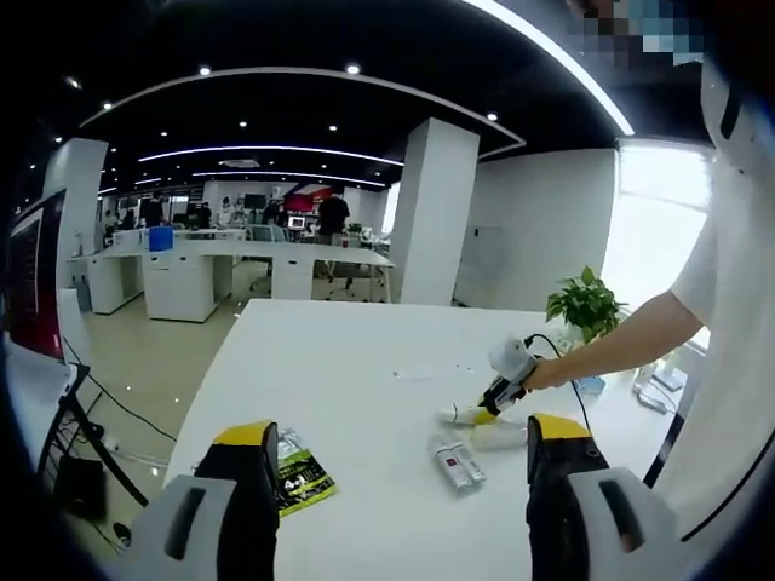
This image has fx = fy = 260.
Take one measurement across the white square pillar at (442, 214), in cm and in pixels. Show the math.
Physical span ~ 85.1 cm
Edges: (397, 207), (467, 219)
Span in pixels = sqrt((467 - 397)**2 + (219 - 207)**2) = 71 px
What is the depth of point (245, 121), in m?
2.688
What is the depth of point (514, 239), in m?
2.993
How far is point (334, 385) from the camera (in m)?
0.559
